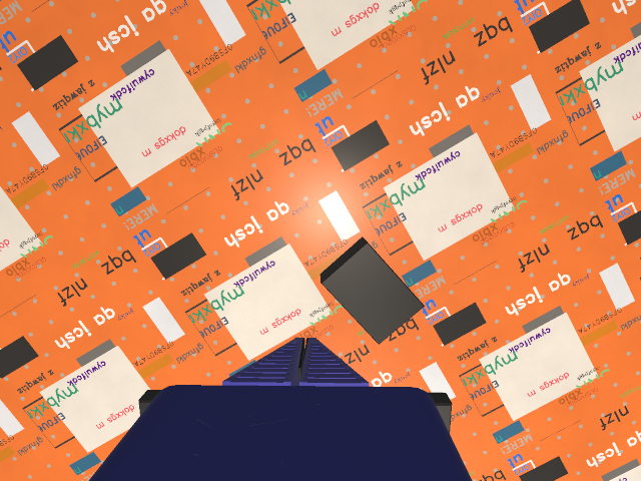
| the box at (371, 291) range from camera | 0.24 meters |
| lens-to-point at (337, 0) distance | 0.23 meters |
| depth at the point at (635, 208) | 0.26 meters |
